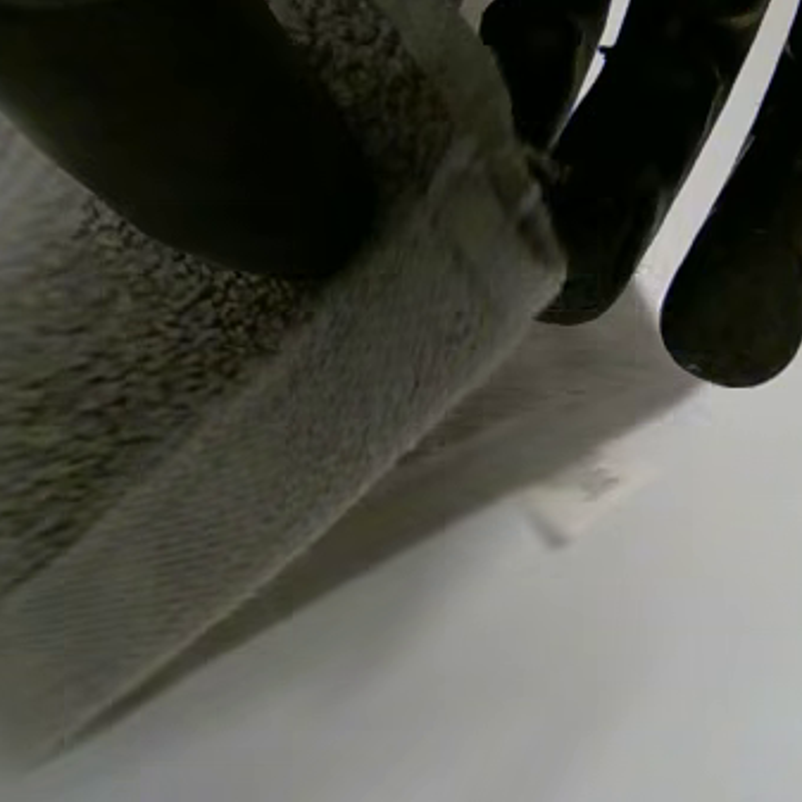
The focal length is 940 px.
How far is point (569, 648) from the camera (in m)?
0.267
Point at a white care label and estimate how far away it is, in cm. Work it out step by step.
Location: (565, 505)
Opposite edges: (572, 467), (604, 514)
Apparent span = √((604 − 572)² + (514 − 467)²) = 57 px
Physical span ≈ 1.8 cm
Depth = focal length × physical span ÷ apparent span = 940 × 1.8 ÷ 57 = 29.7 cm
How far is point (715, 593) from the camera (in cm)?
30.6
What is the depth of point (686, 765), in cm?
27.3
